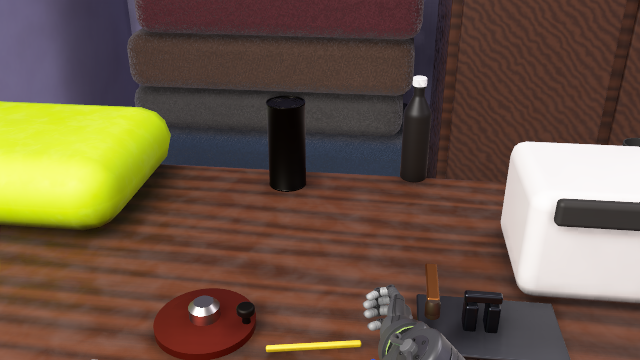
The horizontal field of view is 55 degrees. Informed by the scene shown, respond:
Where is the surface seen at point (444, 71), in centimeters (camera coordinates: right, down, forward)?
(45.3, -39.5, 223.4)

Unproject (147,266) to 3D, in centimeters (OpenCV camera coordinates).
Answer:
(-28.4, 14.3, 101.1)

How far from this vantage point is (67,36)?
2.574 m

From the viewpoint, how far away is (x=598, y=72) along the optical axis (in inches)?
82.49

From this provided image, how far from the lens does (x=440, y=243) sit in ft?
3.522

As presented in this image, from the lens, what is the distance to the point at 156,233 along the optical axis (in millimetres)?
1105

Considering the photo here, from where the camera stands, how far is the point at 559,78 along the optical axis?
6.957 feet

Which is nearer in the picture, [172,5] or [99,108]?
[99,108]

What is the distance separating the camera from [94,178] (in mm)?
1046

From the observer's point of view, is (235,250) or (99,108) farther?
(99,108)

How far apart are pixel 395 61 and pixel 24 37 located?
1.377 meters

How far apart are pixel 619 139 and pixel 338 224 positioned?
149.7 centimetres

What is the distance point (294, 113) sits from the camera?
3.869ft

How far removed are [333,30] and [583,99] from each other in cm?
91.4

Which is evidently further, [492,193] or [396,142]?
[396,142]

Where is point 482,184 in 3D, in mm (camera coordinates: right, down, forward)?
(339, 9, 1278)

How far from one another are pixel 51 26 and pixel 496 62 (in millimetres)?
1727

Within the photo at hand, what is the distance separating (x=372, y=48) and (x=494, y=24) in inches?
17.30

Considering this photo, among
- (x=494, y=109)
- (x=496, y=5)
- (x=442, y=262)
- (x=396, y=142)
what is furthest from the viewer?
(x=396, y=142)

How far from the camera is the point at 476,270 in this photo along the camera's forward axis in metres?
1.000

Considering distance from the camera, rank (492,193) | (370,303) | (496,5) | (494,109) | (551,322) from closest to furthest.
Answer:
(370,303) → (551,322) → (492,193) → (496,5) → (494,109)

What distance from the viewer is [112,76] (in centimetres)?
300.5

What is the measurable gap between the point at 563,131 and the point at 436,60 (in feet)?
2.311
